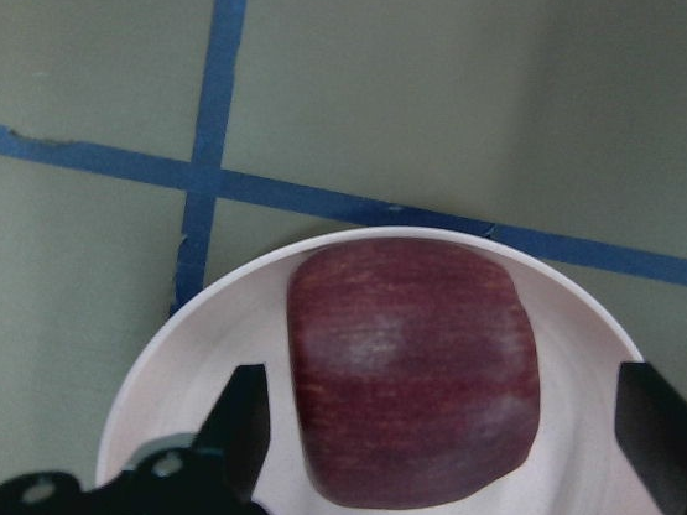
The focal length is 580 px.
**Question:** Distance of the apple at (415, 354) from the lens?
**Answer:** Around 0.134 meters.

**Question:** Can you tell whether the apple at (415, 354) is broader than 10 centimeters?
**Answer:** no

